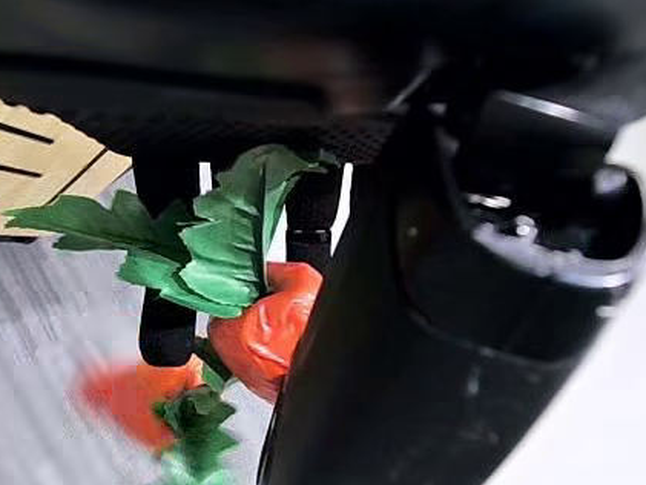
(1) Is the camera closer to the spot at (143, 42) than to the spot at (204, 473)? Answer in JSON.
Solution: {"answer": true}
(2) Which lies at a shorter distance from the camera: the spot at (306, 352) or the spot at (148, 329)? Answer in JSON.
Solution: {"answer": "spot at (306, 352)"}
(3) Tell me the distance from the camera to the spot at (163, 237). Use cm. Answer in JSON.
Solution: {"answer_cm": 13.0}
